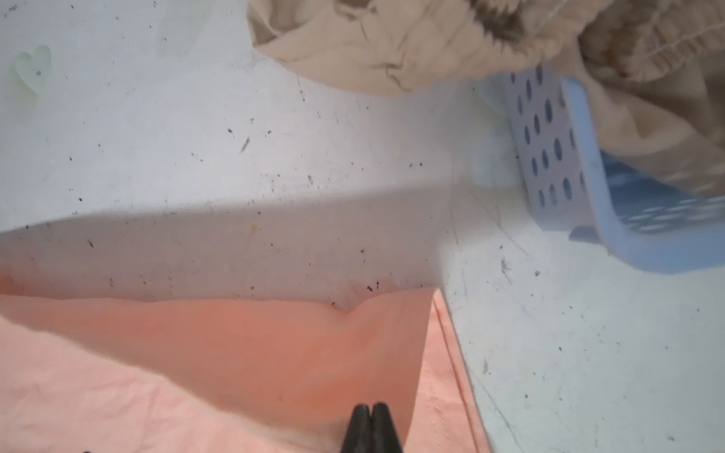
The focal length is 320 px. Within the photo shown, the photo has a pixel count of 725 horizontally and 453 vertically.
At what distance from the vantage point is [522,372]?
6.72 inches

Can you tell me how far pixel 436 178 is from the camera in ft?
0.60

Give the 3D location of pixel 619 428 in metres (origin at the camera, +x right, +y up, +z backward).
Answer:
(0.137, -0.100, -0.160)

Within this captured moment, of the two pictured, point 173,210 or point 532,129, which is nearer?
point 532,129

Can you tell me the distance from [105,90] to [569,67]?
284 mm

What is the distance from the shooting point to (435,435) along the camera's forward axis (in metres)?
0.18

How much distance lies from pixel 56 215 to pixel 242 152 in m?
0.15

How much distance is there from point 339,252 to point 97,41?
0.742ft

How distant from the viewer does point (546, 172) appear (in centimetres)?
13.8

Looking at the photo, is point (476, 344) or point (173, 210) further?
point (173, 210)

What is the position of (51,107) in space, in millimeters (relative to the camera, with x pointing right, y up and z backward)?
(-227, 81, -242)

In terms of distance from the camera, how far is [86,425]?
226 millimetres

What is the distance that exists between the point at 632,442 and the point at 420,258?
0.467 ft

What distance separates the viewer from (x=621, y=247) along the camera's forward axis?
9.3 centimetres

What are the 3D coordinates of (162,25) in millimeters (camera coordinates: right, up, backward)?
(-136, 127, -225)

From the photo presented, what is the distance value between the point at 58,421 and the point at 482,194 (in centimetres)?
33.0

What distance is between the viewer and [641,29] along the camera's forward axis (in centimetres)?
12.0

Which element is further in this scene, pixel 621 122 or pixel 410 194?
pixel 410 194

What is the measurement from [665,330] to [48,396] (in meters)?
0.40

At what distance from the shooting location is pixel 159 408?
21.5 cm

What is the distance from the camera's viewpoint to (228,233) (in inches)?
8.24

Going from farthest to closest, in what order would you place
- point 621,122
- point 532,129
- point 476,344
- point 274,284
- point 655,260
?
1. point 274,284
2. point 476,344
3. point 532,129
4. point 621,122
5. point 655,260

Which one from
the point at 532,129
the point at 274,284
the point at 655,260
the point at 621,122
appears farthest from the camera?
the point at 274,284
